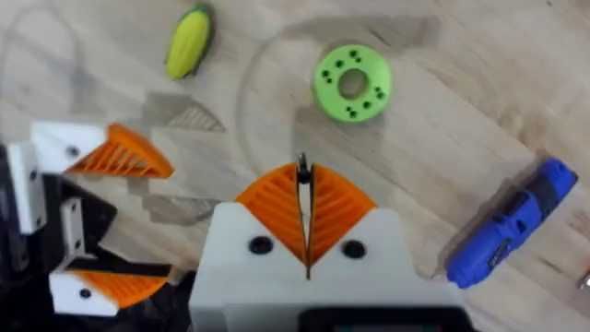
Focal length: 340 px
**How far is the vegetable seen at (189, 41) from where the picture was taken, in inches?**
Maybe 14.5 inches.

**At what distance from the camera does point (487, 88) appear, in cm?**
Somewhere near 41.1 centimetres.

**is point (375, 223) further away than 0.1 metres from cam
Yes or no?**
yes

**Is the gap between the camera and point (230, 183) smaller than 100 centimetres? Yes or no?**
yes

